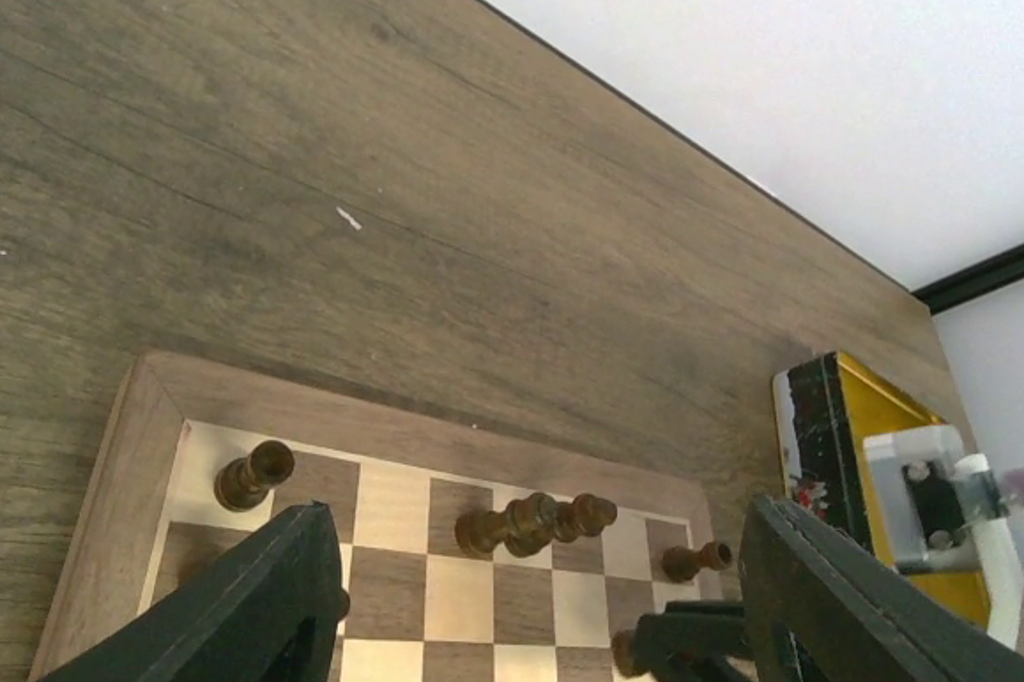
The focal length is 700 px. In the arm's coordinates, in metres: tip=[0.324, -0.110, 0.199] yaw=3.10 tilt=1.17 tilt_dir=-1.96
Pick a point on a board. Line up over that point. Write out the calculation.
Board: at (446, 628)
Spot straight below the gripper: (167, 671)
Error right in the picture ≈ 0.086 m
Error up in the picture ≈ 0.018 m
Picture right, in the arm's axes = (cos(yaw), sin(yaw)) = (cos(3.10), sin(3.10)) = (-0.999, 0.042)
Picture up, in the arm's axes = (-sin(yaw), cos(yaw)) = (-0.042, -0.999)
Move = error right * picture right + error up * picture up = 0.086 * (-0.999, 0.042) + 0.018 * (-0.042, -0.999) = (-0.087, -0.014) m
Goal = tip + move = (0.324, -0.110) + (-0.087, -0.014) = (0.237, -0.124) m
Length of the move = sqrt((-0.087)^2 + (-0.014)^2) = 0.088 m
Lined up to begin with (within 0.02 m)? 0.088 >= 0.02, so no
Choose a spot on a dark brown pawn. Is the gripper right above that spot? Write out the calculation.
Dark brown pawn: at (244, 483)
Spot straight below the gripper: (167, 671)
Error right in the picture ≈ -0.002 m
Error up in the picture ≈ 0.048 m
Picture right, in the arm's axes = (cos(yaw), sin(yaw)) = (cos(3.10), sin(3.10)) = (-0.999, 0.042)
Picture up, in the arm's axes = (-sin(yaw), cos(yaw)) = (-0.042, -0.999)
Move = error right * picture right + error up * picture up = -0.002 * (-0.999, 0.042) + 0.048 * (-0.042, -0.999) = (0.000, -0.048) m
Goal = tip + move = (0.324, -0.110) + (0.000, -0.048) = (0.324, -0.158) m
Length of the move = sqrt(0.000^2 + (-0.048)^2) = 0.048 m
Lined up (within 0.02 m)? 0.048 >= 0.02, so no
